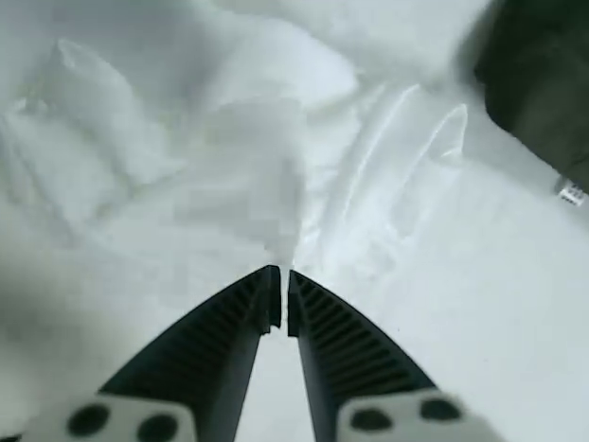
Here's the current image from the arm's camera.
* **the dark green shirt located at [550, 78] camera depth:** 0.17 metres
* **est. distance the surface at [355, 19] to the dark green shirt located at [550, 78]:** 0.08 metres
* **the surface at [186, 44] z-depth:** 0.18 metres
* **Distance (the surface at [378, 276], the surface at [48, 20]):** 0.18 metres
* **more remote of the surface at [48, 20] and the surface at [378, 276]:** the surface at [378, 276]
